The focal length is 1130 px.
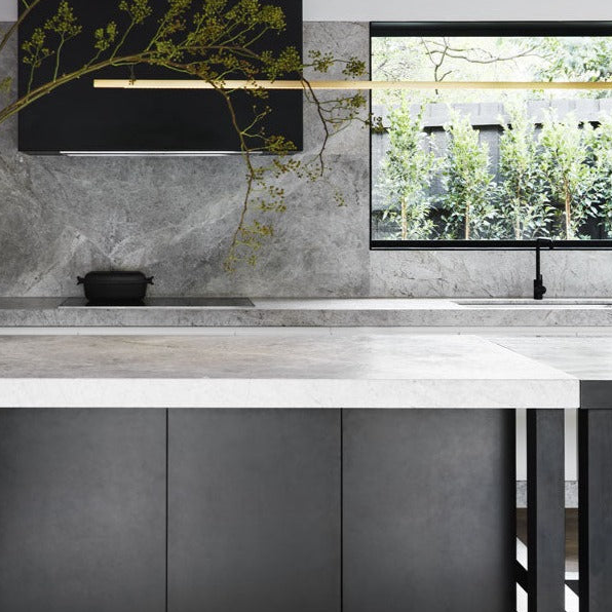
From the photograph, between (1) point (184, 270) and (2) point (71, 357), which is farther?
(1) point (184, 270)

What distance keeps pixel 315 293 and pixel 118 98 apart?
3.97 feet

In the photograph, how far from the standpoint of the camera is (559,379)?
239 cm

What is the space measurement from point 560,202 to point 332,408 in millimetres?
2806

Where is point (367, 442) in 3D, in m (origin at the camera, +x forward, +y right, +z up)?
(2.77, 0.15, -0.33)

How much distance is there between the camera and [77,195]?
5.02 metres

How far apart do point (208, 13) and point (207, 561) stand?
134cm

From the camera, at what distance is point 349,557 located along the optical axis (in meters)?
2.78

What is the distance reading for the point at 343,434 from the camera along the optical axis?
2765 millimetres

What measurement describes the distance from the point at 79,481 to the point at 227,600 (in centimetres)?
46

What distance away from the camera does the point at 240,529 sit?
2792 millimetres

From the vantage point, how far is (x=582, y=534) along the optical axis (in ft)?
8.50

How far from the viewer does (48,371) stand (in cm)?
249

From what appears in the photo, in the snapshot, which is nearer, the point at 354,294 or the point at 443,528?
the point at 443,528

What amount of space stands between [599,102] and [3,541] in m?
3.34

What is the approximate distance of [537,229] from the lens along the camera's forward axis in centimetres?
509

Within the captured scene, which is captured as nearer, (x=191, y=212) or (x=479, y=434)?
(x=479, y=434)

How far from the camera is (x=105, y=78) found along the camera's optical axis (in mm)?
4425

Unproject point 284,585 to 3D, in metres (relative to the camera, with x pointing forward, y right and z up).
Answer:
(2.79, -0.05, -0.67)

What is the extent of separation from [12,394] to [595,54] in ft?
11.4

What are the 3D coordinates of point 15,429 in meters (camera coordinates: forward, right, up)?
(2.81, -0.70, -0.30)
